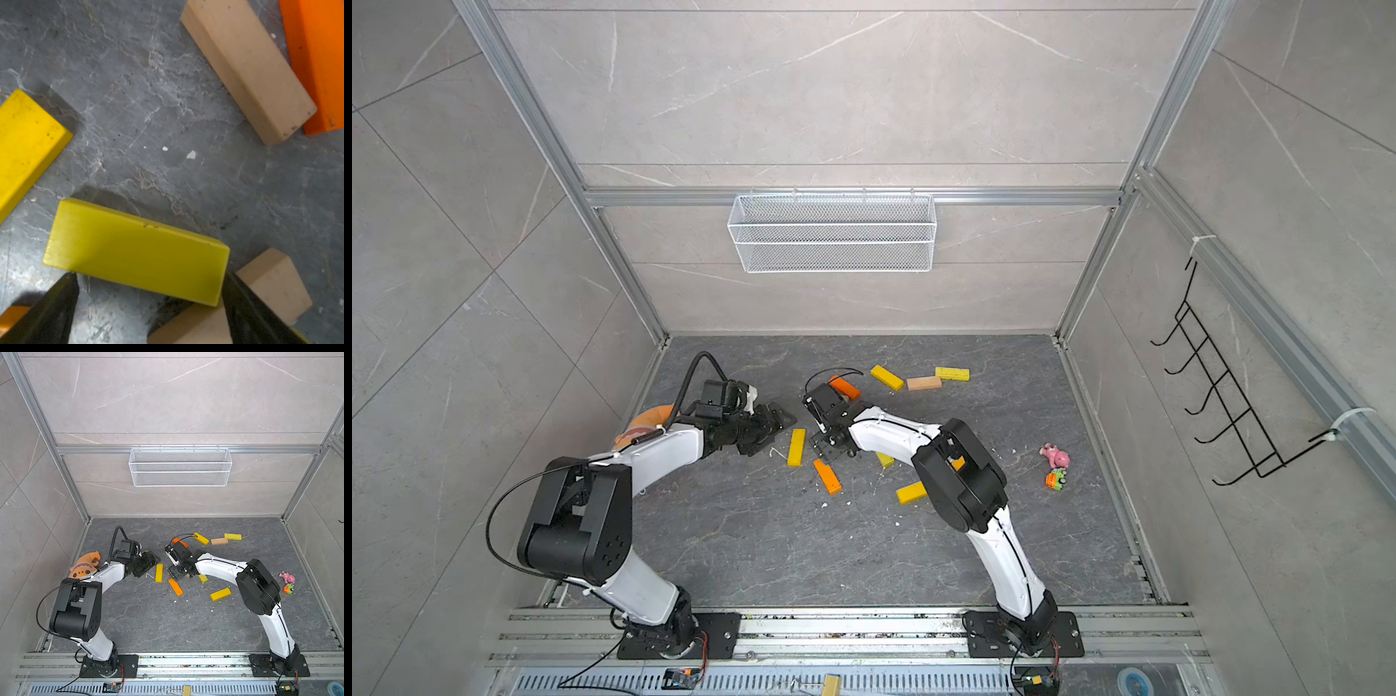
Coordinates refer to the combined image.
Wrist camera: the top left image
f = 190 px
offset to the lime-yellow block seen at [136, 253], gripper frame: 0.009 metres to the left, then 0.014 metres up, then 0.004 metres forward
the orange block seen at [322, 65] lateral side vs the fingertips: right
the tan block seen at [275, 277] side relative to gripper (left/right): right
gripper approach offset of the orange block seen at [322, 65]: 0.061 metres
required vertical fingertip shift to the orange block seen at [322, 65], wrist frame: 0.090 metres up
